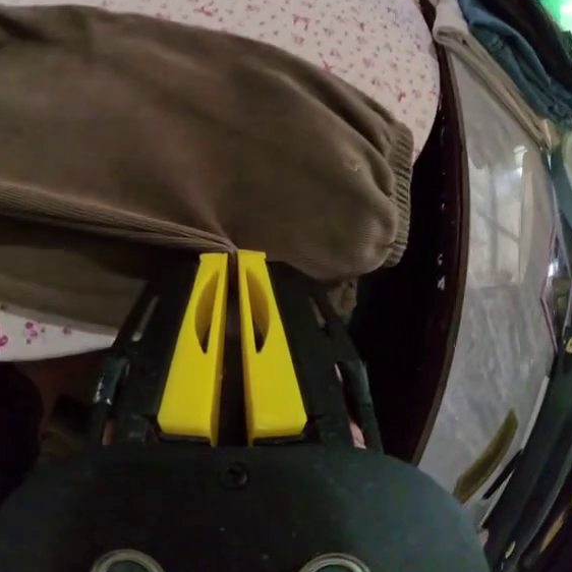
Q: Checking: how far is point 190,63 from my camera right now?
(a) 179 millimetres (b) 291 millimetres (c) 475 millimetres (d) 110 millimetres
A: (a) 179 millimetres
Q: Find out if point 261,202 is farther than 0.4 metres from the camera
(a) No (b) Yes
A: (a) No
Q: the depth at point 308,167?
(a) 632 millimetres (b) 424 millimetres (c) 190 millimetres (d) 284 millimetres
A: (c) 190 millimetres
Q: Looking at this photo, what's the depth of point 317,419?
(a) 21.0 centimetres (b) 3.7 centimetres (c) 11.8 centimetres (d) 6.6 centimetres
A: (d) 6.6 centimetres
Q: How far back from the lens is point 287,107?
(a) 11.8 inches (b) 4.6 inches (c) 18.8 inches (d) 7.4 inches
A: (d) 7.4 inches
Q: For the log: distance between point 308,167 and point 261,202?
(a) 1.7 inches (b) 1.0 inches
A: (a) 1.7 inches
